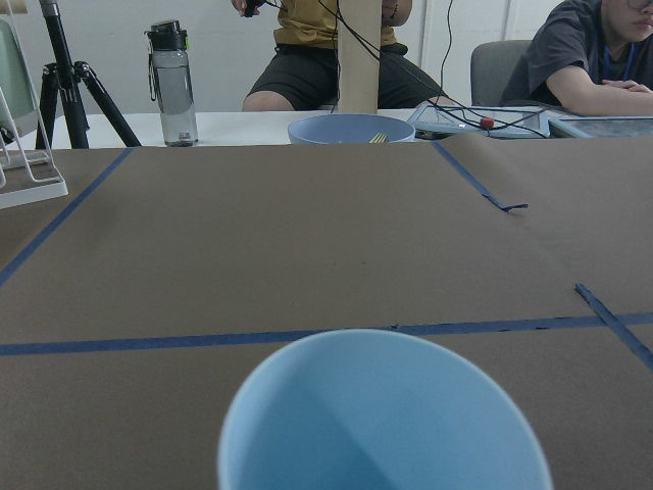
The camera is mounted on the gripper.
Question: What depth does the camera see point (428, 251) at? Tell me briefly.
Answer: Point (428, 251) sits about 375 mm away.

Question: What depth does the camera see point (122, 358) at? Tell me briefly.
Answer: Point (122, 358) sits about 267 mm away.

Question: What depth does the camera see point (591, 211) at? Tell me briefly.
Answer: Point (591, 211) sits about 443 mm away.

